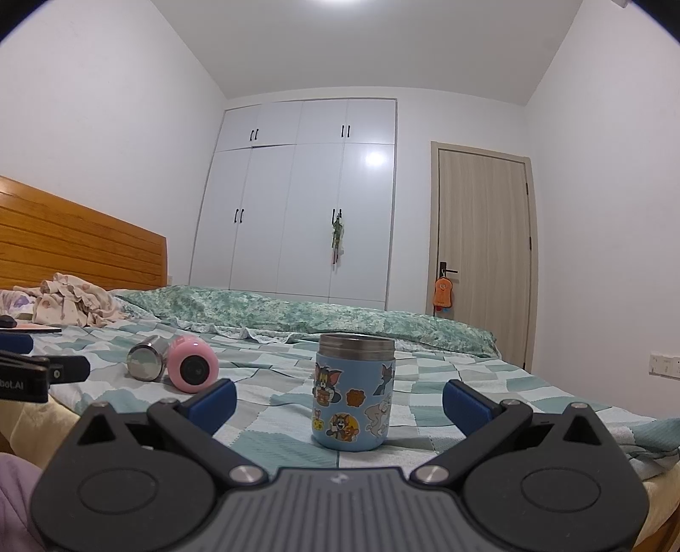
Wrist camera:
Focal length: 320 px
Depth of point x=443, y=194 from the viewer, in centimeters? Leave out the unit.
233.6
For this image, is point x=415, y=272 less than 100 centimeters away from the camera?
No.
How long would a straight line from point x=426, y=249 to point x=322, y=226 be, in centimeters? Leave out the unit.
83.0
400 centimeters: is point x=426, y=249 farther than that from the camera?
No.
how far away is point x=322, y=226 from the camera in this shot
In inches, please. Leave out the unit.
96.7
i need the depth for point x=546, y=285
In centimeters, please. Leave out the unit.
208.2
